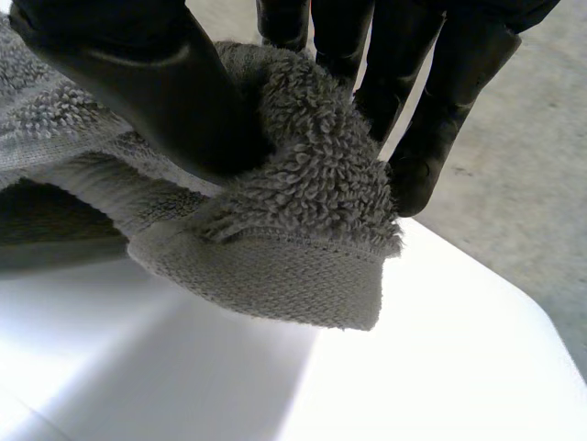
1. Pixel (568,132) or pixel (511,265): which one is farther away from the camera?
pixel (511,265)
2. I'd like the distance from the camera to pixel (537,76). No need to be exact. Say it as you would aloud.
fifty centimetres
3. What distance is pixel (550,332) from the camera at? No need to be exact. Say it as you would aloud.
fifty-one centimetres
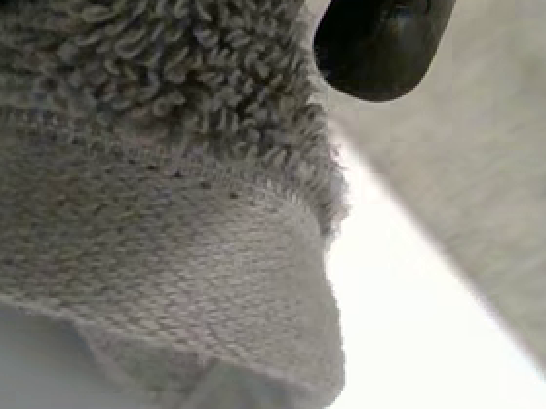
4. Pixel (476,207) or pixel (418,400): which one is farther away from the camera?
pixel (476,207)
5. I'd like the distance from the camera to pixel (350,139). No need to be exact. Say it as you would aloud.
seventy-two centimetres
6. What distance is pixel (416,217) from the camera at? No need to be exact. Say it as you would aloud.
seventy-two centimetres
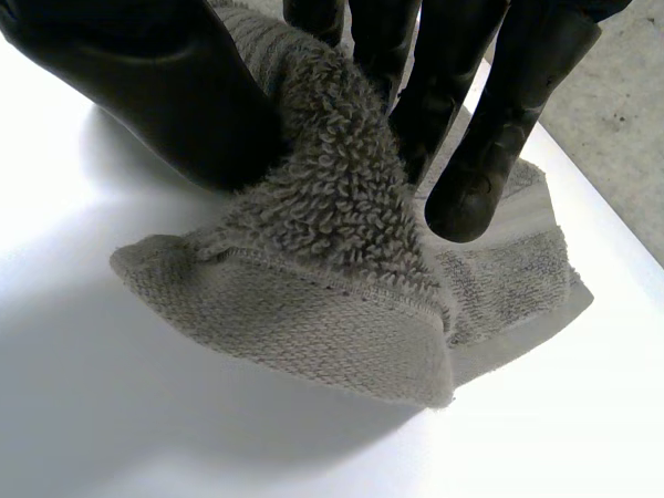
7. Pixel (22,159) or pixel (164,402): which one is farther away from the camera?
pixel (22,159)
8. I'd like the distance from the camera to pixel (30,393). No need to be exact. Say it as you would aloud.
seventeen centimetres
9. What distance is pixel (18,157) from the camera at? No need to be exact. Say it as you would aloud.
twenty-two centimetres
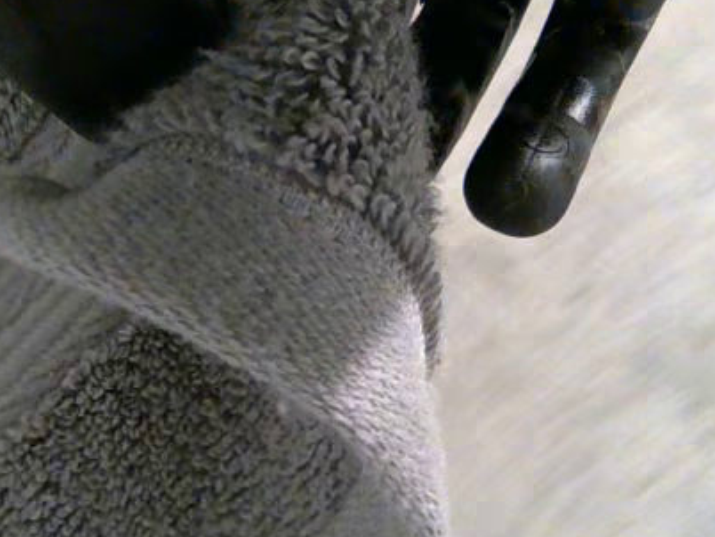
10. I'd like the distance from the camera to pixel (461,408). No need to be exact. Say it as you would aloud.
fifty-six centimetres
11. What distance is pixel (586,185) from the camera at? No need to be exact. Say it as you would aloud.
sixty centimetres
